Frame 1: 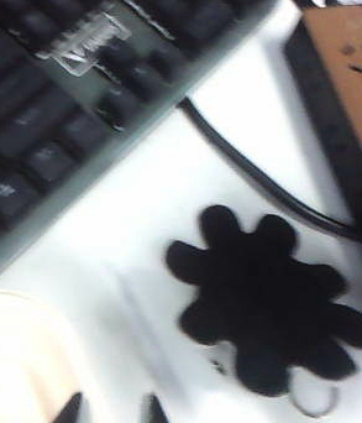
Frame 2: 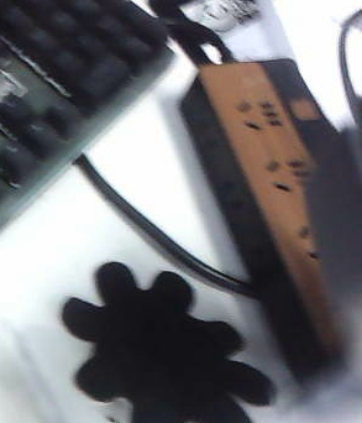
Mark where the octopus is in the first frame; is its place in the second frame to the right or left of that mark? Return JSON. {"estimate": "left"}
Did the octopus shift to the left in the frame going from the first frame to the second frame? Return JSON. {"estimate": "yes"}
